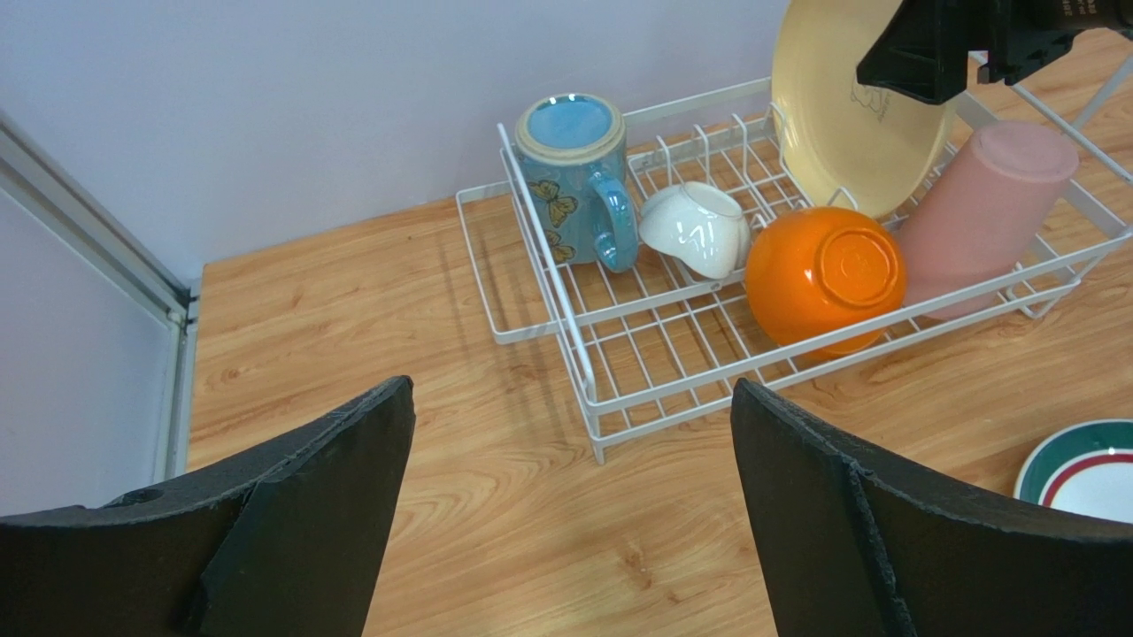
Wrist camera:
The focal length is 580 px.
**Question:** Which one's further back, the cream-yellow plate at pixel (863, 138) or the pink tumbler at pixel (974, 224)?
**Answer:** It's the cream-yellow plate.

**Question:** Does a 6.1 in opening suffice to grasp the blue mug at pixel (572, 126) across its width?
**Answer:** Yes.

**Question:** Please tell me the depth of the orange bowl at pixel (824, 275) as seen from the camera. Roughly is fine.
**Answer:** It's about 0.38 m away.

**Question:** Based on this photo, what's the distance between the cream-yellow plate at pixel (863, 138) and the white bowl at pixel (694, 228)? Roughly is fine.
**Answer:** Somewhere around 0.17 m.

